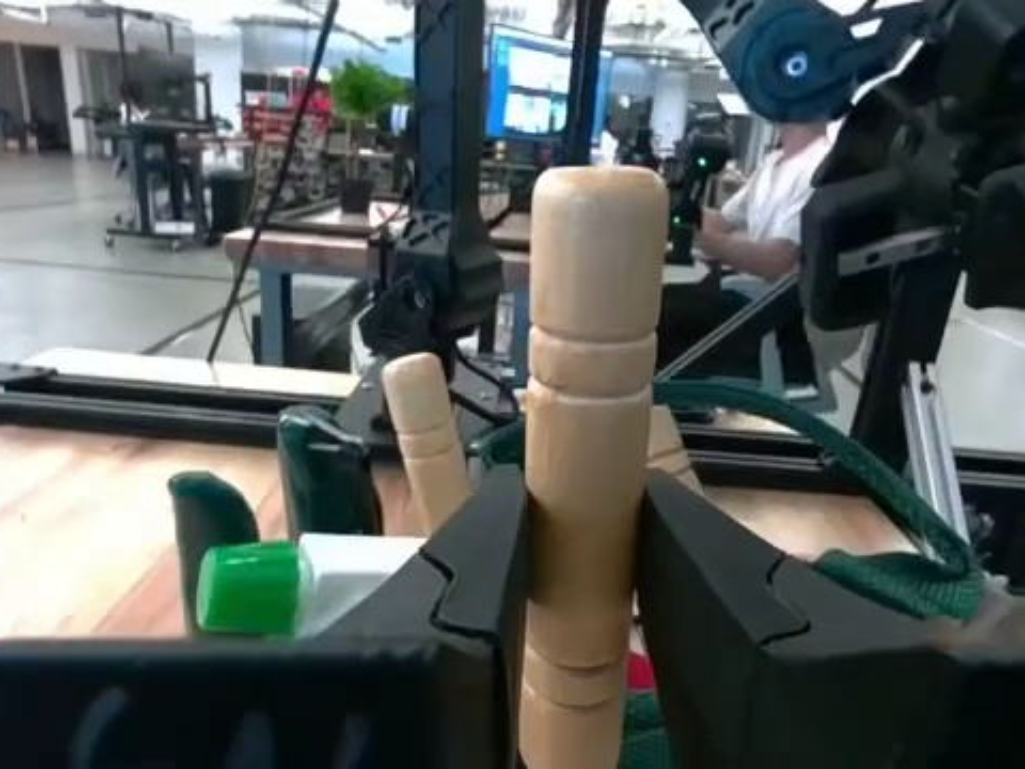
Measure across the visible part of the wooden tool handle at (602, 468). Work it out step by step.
True size ≈ 1.7 cm
Edge pixels: (527, 465), (646, 471)
Apparent size = √((646 - 527)² + (471 - 465)²) = 119 px
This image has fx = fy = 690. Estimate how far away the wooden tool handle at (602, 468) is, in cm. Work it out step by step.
Distance = focal length × true size / apparent size = 690 × 1.7 / 119 = 9.9 cm
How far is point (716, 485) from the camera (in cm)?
55.5
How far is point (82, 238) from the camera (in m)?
4.429
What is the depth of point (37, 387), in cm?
59.4
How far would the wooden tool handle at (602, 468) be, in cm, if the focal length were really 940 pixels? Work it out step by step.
Distance = focal length × true size / apparent size = 940 × 1.7 / 119 = 13.4 cm
